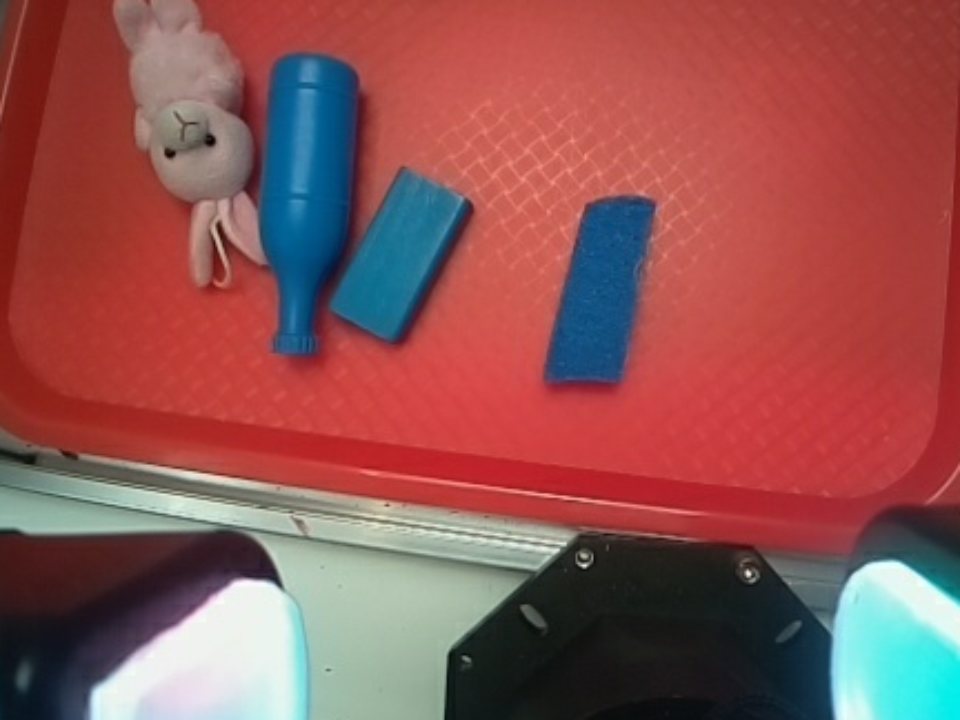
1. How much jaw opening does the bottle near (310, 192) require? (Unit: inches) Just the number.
1.3
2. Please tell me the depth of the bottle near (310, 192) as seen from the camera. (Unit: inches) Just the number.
10.7
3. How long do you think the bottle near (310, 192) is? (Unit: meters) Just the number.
0.114
